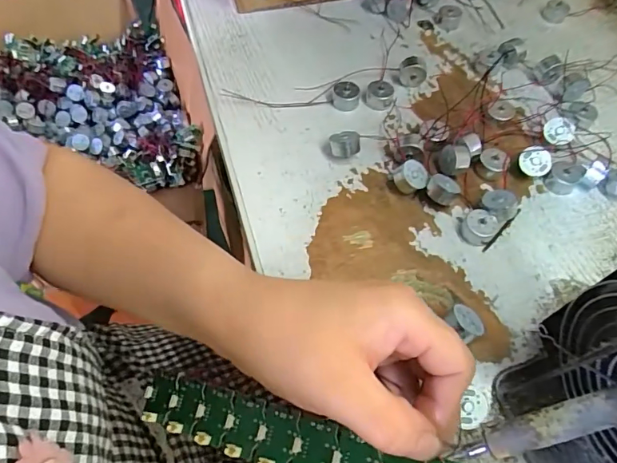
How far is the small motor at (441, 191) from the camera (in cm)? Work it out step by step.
Opposite edges: (429, 178), (458, 197)
Actual size ≈ 2.6 cm
Size in the image = √((458 - 429)² + (197 - 178)²) = 35 px
Focal length ≈ 450 px
Distance from the camera = focal length · actual size / size in the image = 450 · 2.6 / 35 = 33.4 cm
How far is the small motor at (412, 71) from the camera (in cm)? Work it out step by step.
Opposite edges: (413, 55), (413, 87)
Actual size ≈ 2.9 cm
Size in the image = 87 - 55 = 32 px
Distance from the camera = focal length · actual size / size in the image = 450 · 2.9 / 32 = 40.8 cm
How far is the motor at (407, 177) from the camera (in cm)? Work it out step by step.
Opposite edges: (395, 186), (425, 168)
Actual size ≈ 2.7 cm
Size in the image = √((425 - 395)² + (186 - 168)²) = 35 px
Distance from the camera = focal length · actual size / size in the image = 450 · 2.7 / 35 = 34.7 cm
